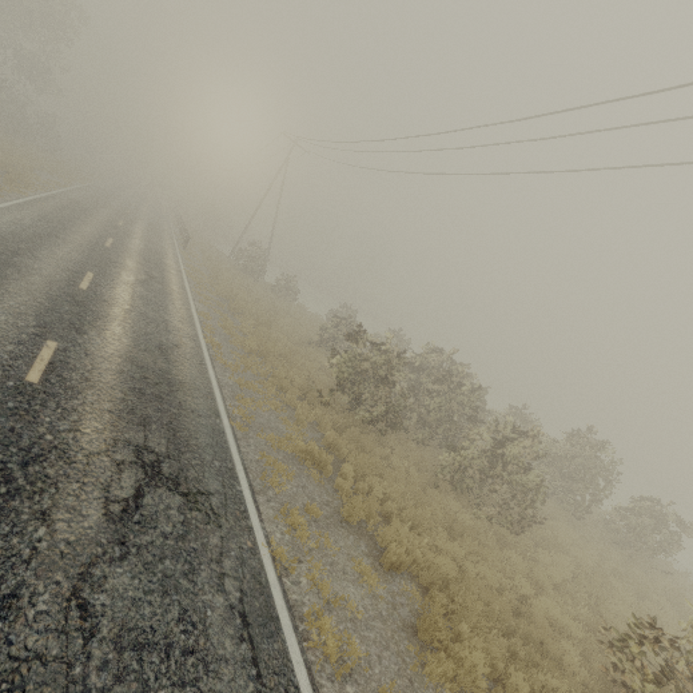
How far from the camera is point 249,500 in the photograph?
7.01 m

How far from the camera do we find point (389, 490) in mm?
10585

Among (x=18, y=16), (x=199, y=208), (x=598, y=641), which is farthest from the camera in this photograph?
(x=199, y=208)

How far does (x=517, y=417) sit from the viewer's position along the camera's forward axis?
22.9 metres

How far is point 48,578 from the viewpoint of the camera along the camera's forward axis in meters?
3.86

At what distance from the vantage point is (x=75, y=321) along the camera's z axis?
922cm

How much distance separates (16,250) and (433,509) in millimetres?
13214

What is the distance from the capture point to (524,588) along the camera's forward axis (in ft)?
31.4

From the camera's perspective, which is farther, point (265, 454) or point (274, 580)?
point (265, 454)

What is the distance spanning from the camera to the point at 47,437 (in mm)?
5513

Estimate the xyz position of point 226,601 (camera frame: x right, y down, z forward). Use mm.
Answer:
(-1422, 2997, 4867)

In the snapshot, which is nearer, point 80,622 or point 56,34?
point 80,622

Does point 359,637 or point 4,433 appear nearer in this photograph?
point 4,433

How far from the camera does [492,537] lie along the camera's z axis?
431 inches

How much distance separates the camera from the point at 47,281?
34.3 feet

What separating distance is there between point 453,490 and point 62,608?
38.7 ft

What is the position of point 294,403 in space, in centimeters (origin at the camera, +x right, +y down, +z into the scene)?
(-160, 173, 1269)

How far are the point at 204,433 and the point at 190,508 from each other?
2317 mm

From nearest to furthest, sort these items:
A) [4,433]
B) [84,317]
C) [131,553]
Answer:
[131,553] → [4,433] → [84,317]

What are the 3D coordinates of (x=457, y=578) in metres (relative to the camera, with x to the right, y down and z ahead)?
(2.02, 4.31, 8.01)

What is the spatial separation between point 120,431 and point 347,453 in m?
6.65
